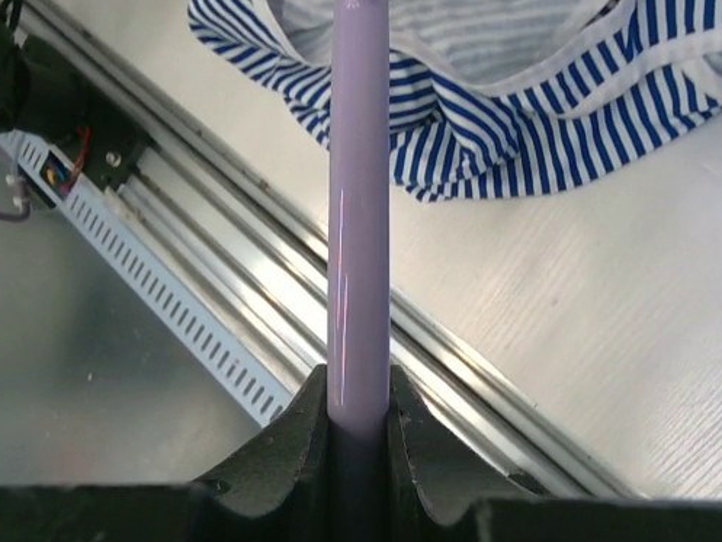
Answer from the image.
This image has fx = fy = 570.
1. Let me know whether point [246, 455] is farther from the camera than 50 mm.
Yes
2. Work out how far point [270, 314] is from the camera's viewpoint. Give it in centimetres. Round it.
45 cm
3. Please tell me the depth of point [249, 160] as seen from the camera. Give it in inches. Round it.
19 in
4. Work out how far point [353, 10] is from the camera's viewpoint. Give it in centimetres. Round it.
11 cm
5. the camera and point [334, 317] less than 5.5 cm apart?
No
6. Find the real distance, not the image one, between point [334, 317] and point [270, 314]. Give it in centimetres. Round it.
36 cm
